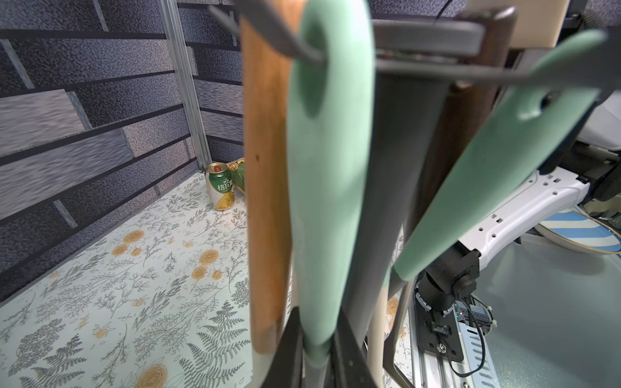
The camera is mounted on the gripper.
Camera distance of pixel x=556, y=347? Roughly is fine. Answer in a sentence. The depth is 385 mm.
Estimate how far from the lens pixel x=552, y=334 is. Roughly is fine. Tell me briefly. Estimated at 403 mm.
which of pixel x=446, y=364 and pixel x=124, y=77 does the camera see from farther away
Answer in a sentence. My answer is pixel x=124, y=77.
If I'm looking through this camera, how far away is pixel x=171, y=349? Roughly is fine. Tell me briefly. 349 mm.
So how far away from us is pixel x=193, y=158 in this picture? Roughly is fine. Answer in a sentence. I'd say 809 mm.
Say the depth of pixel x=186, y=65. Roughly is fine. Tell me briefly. Looks like 669 mm.
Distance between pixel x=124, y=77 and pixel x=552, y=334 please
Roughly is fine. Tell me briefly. approx 1062 mm
